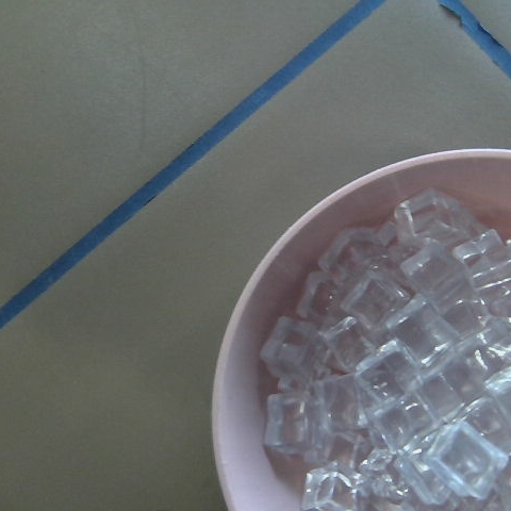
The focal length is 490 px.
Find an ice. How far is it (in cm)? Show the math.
Position in the image: (332, 483)
Edges: (305, 486), (356, 486)
Apparent span = 356 - 305 = 51 px
Physical span ~ 2.4 cm
Distance = focal length * physical span / apparent span = 490 * 2.4 / 51 = 23.1 cm
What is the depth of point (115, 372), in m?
0.292
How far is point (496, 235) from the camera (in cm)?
22.3
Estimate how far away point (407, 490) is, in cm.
22.3
